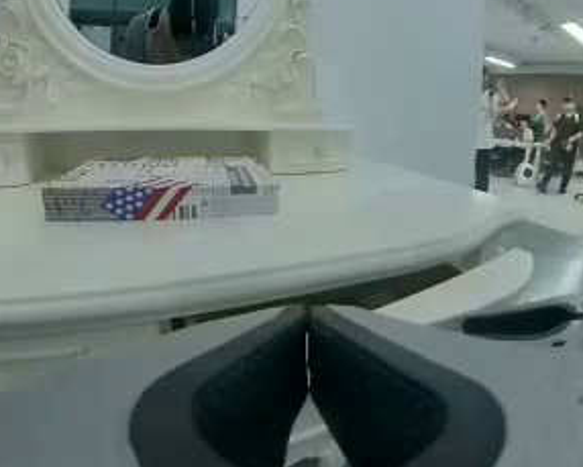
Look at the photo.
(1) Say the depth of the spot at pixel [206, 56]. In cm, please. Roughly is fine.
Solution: 50 cm
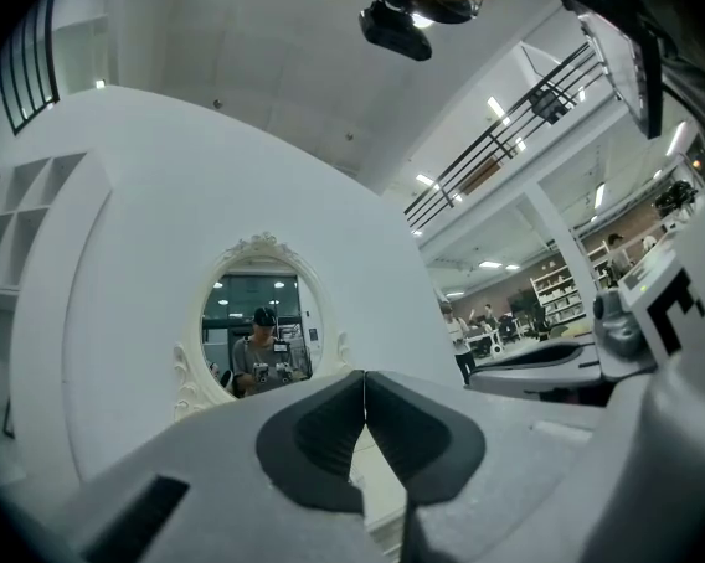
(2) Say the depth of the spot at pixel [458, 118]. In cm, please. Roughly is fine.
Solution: 320 cm
